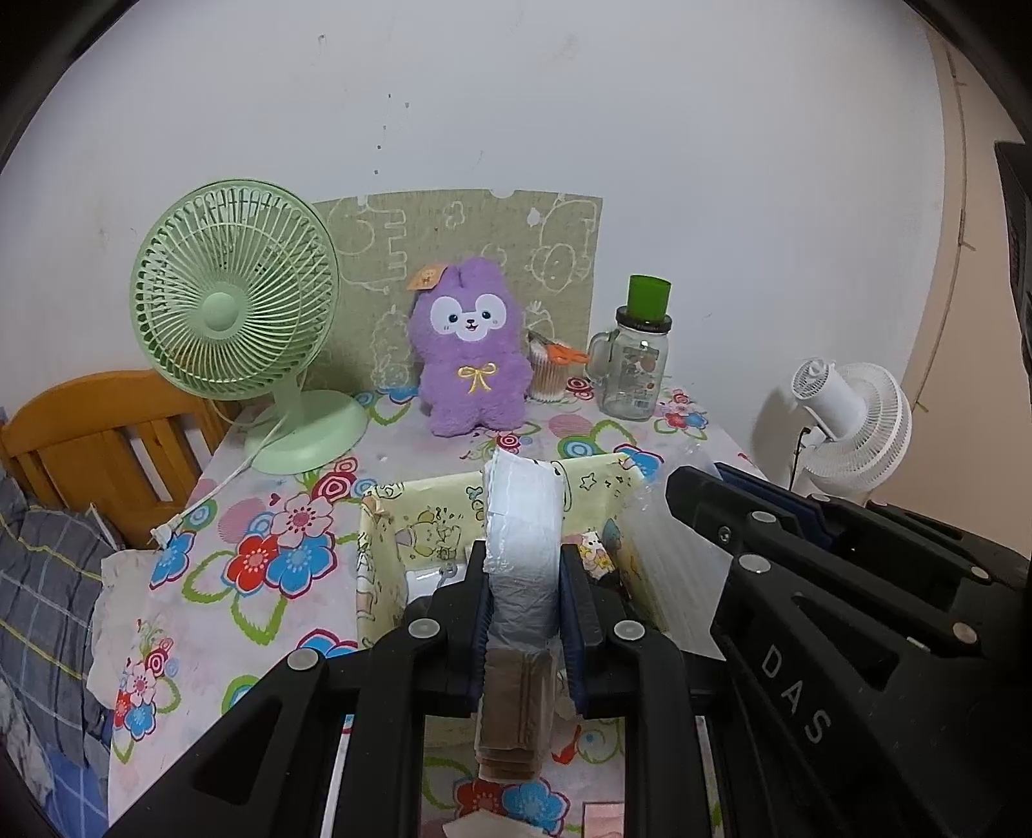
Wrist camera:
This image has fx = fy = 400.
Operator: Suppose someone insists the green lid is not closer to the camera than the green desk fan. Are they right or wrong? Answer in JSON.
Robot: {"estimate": "right"}
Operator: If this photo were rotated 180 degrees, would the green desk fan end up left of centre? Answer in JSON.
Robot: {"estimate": "no"}
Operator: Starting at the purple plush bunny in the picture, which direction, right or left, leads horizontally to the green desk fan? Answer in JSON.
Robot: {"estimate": "left"}
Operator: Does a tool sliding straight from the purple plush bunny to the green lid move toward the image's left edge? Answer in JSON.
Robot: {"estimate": "no"}
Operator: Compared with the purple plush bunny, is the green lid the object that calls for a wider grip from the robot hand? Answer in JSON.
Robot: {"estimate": "no"}
